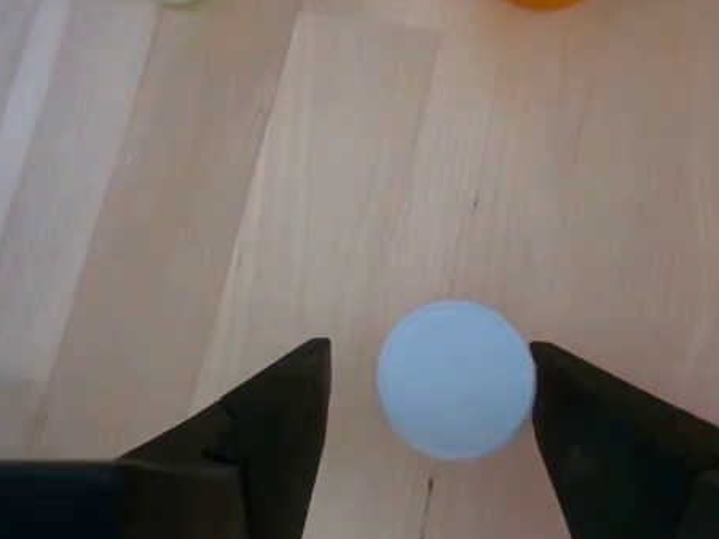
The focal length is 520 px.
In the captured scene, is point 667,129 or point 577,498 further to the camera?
point 667,129

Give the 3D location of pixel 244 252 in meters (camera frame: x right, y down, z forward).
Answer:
(-0.035, -0.005, 0.161)

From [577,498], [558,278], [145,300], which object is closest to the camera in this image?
[577,498]

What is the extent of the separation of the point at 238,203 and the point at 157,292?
38 mm

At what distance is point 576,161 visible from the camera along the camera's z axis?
14.7cm

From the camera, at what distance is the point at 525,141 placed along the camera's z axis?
0.151 metres

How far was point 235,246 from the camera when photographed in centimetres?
16.1

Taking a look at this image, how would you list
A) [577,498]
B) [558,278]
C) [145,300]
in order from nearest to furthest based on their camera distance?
[577,498]
[558,278]
[145,300]

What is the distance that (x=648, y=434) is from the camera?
0.062 m

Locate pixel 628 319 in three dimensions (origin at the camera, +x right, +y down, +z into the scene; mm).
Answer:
(75, 14, 138)

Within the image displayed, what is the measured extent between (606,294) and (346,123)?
92 millimetres

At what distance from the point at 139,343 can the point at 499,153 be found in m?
0.124

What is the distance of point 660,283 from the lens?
138 mm

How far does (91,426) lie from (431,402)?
0.124 metres

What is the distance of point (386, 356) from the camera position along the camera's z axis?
0.284ft

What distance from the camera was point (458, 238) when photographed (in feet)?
0.492

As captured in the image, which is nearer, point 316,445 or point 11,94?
point 316,445

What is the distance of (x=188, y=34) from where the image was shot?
0.576 ft

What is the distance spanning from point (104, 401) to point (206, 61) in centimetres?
11.3

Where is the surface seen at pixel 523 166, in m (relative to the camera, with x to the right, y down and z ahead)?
(0.048, -0.030, 0.150)

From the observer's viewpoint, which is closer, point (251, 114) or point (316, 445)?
point (316, 445)

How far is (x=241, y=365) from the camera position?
0.155m

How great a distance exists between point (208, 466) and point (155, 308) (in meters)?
0.115
